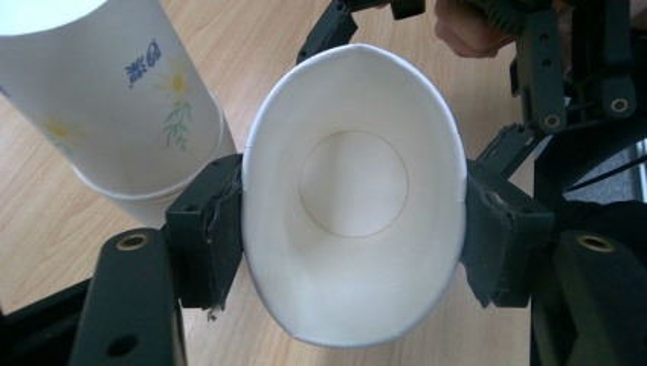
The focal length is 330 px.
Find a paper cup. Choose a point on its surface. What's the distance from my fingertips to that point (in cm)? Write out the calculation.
Where the fingertips would meet: at (351, 205), depth ≈ 11.4 cm
Paper cup: at (356, 173), depth ≈ 11.2 cm
Ahead = object depth - fingertip depth = 11.2 - 11.4 = -0.2 cm
Right of the fingertips ≈ 0.1 cm
Down from the fingertips ≈ -1.1 cm
Total distance = √(ahead² + right² + down²) = √((-0.2)² + 0.1² + (-1.1)²) = 1.1 cm
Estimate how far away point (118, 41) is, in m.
0.093
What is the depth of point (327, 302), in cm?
9.4
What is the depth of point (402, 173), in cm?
10.9
